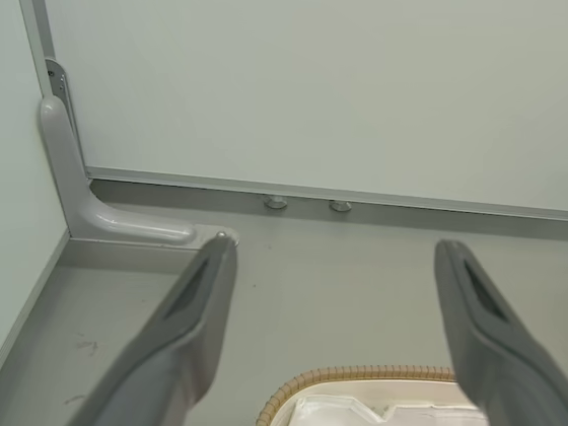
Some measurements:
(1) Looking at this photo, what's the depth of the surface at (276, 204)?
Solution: 32.3 inches
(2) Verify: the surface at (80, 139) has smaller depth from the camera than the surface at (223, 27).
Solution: No
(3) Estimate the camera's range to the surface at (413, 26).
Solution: 23.3 inches
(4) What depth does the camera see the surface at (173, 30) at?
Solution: 23.7 inches
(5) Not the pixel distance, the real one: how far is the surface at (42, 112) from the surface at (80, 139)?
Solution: 7.1 inches
